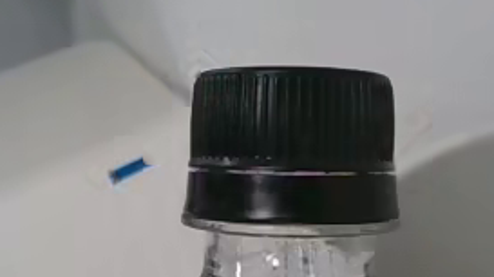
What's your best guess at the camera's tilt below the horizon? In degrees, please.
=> approximately 36°
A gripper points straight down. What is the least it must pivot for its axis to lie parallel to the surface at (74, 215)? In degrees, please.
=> approximately 90°
